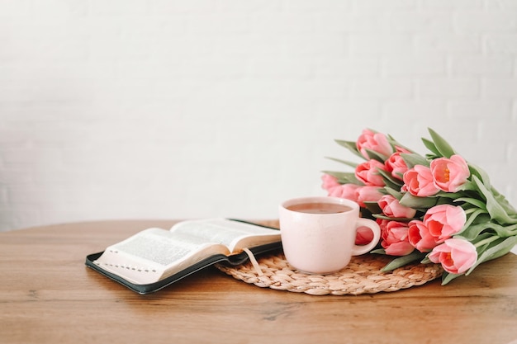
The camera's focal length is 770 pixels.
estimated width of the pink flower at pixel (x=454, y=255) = 5.8 cm
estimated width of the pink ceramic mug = 12.8 cm
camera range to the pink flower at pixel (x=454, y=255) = 92.0 cm
